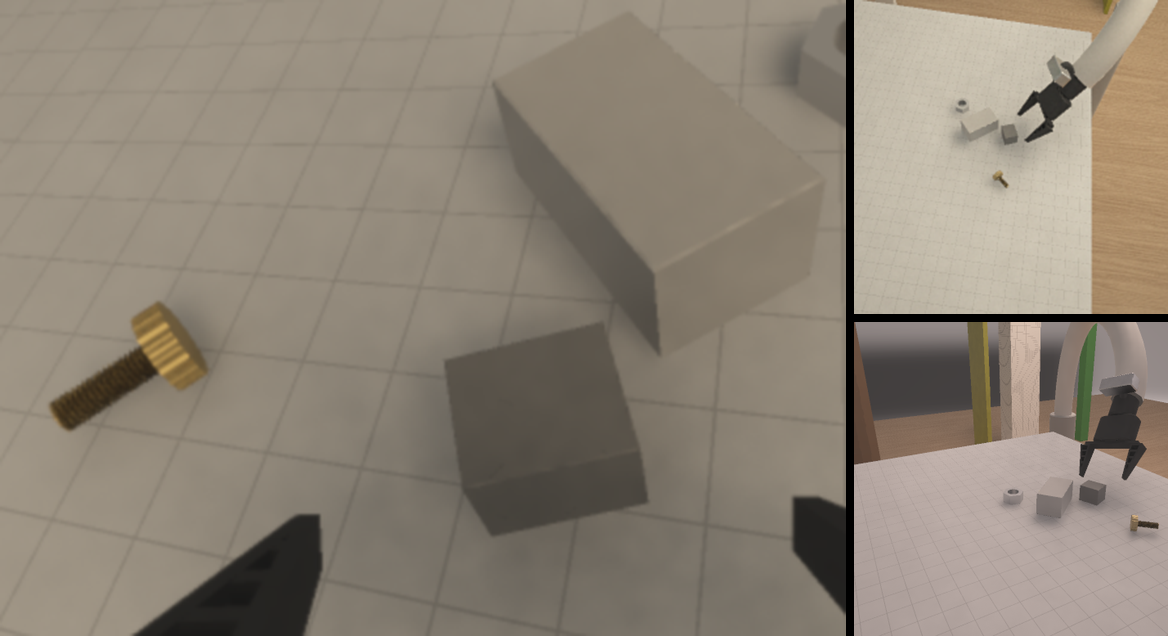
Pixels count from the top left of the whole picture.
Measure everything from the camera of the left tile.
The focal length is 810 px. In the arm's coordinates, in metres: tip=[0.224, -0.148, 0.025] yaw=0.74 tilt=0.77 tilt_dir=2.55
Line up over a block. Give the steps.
Block: at (543, 431)
Where the gripper would land if lowered straight down: (580, 585)
Gap right in the picture ≈ -0.001 m
Gap up in the picture ≈ 0.023 m
Picture right, in the arm's axes = (cos(yaw), sin(yaw)) = (cos(0.74), sin(0.74)) = (0.738, 0.674)
Picture up, in the arm's axes = (-sin(yaw), cos(yaw)) = (-0.674, 0.738)
Move = gap right * picture right + gap up * picture up = -0.001 * (0.738, 0.674) + 0.023 * (-0.674, 0.738) = (-0.016, 0.016) m
Target = tip + move = (0.224, -0.148) + (-0.016, 0.016) = (0.208, -0.132) m
Length of the move = sqrt((-0.016)^2 + 0.016^2) = 0.023 m
Lined up before the move (within 0.02 m)? 0.023 >= 0.02, so no
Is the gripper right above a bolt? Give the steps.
Bolt: at (125, 376)
Where the gripper would land if lowered straight down: (580, 585)
Gap right in the picture ≈ -0.112 m
Gap up in the picture ≈ 0.061 m
Picture right, in the arm's axes = (cos(yaw), sin(yaw)) = (cos(0.74), sin(0.74)) = (0.738, 0.674)
Picture up, in the arm's axes = (-sin(yaw), cos(yaw)) = (-0.674, 0.738)
Move = gap right * picture right + gap up * picture up = -0.112 * (0.738, 0.674) + 0.061 * (-0.674, 0.738) = (-0.124, -0.030) m
Target = tip + move = (0.224, -0.148) + (-0.124, -0.030) = (0.100, -0.178) m
Length of the move = sqrt((-0.124)^2 + (-0.030)^2) = 0.128 m
Lined up (within 0.02 m)? 0.128 >= 0.02, so no
